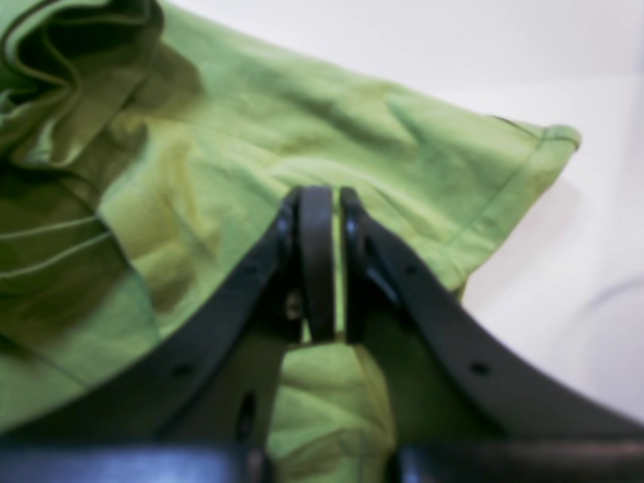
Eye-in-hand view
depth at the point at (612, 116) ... 7.2 inches
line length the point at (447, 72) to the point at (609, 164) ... 3.7 inches
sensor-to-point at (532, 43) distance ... 7.3 inches
